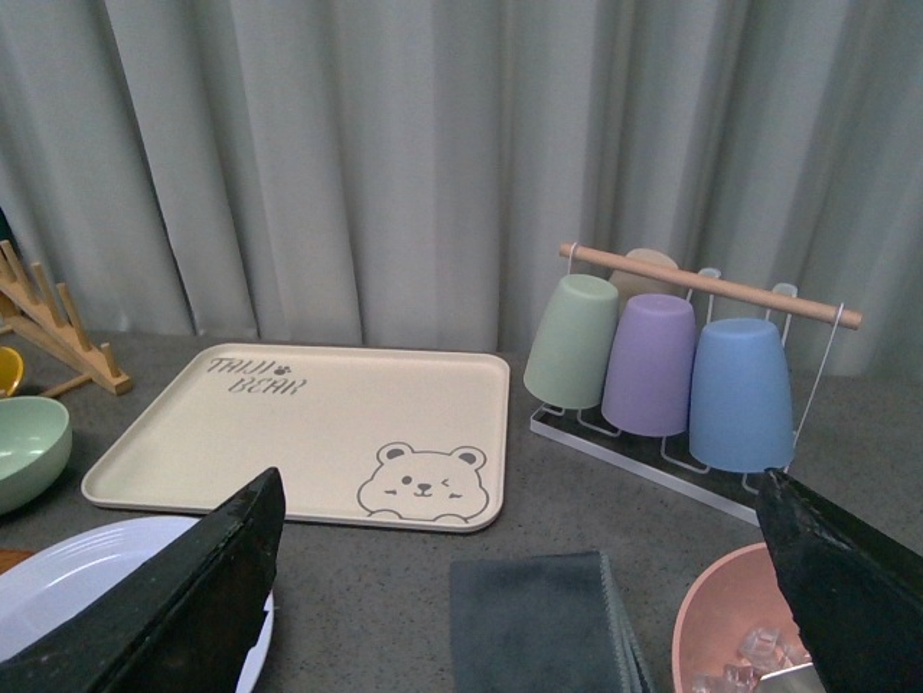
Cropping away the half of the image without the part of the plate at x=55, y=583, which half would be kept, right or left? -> Left
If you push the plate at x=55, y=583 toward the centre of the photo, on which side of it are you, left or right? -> Left
